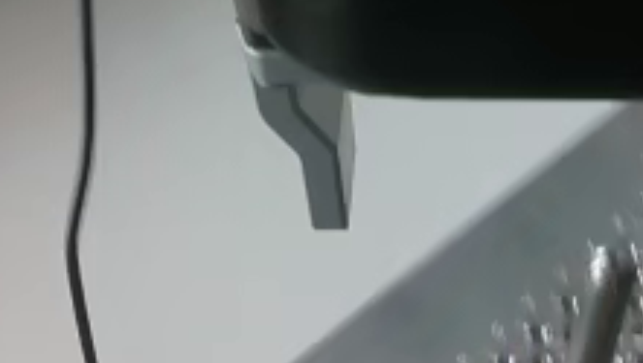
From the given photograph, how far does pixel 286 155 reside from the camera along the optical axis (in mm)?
441

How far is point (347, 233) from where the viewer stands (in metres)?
0.405

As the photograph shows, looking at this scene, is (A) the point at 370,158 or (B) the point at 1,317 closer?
(B) the point at 1,317

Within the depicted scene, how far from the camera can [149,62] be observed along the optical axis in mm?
495

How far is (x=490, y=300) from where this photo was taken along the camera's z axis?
14.53 inches

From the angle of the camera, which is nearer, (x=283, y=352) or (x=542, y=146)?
(x=283, y=352)

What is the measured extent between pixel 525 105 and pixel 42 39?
269 millimetres

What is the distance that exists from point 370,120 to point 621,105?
0.128 m

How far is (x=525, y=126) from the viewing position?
0.438 meters

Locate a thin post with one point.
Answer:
[589,352]

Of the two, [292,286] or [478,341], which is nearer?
[478,341]

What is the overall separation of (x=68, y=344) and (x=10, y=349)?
0.023 metres

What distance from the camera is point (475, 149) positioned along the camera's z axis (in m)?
0.432

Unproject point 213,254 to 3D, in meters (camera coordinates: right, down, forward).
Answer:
(-0.047, 0.032, 0.406)

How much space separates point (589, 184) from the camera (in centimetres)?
40.3

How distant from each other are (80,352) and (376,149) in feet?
0.530

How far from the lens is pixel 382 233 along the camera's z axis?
0.403m

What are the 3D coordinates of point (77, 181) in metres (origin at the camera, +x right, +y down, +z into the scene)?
(-0.114, 0.000, 0.437)
